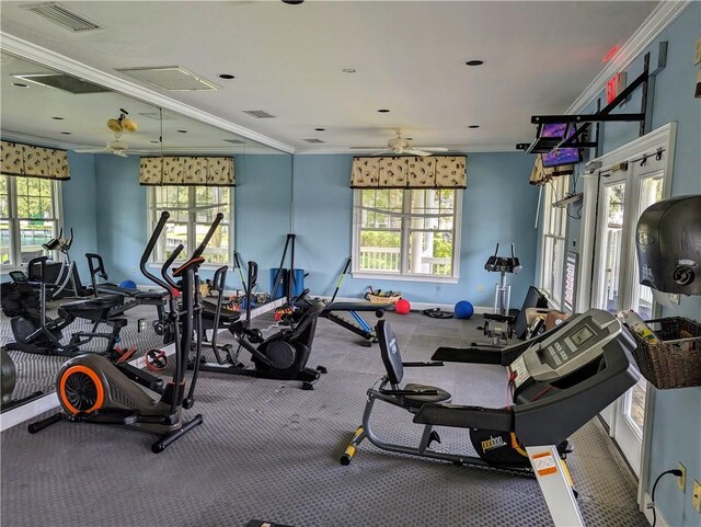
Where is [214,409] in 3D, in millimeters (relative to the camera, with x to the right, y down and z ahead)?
(-1056, 1128, 3525)

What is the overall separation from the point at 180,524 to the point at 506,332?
455cm

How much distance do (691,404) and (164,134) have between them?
4910mm

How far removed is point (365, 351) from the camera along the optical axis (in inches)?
203

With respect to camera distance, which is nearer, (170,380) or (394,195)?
(170,380)

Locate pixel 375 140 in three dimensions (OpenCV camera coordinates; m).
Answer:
(0.37, -1.83, 6.80)

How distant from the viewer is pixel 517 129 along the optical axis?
5.73 m

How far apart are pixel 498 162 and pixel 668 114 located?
494cm

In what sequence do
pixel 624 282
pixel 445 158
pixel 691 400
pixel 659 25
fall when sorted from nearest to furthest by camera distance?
pixel 691 400, pixel 659 25, pixel 624 282, pixel 445 158

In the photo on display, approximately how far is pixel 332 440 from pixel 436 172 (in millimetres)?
5132

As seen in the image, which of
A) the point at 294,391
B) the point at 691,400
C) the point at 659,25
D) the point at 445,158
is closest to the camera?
the point at 691,400

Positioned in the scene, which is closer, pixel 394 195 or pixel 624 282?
pixel 624 282

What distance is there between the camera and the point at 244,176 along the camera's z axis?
270 inches

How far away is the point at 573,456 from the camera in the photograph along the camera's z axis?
9.73 ft

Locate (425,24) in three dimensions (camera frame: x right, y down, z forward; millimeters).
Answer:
(433, -1379, 2631)

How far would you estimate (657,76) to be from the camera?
2477 mm

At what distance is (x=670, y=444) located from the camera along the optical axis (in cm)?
209

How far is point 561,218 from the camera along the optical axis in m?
5.40

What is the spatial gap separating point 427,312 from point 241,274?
294cm

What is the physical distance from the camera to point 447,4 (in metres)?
2.38

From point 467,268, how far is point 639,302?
179 inches

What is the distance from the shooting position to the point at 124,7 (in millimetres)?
2510
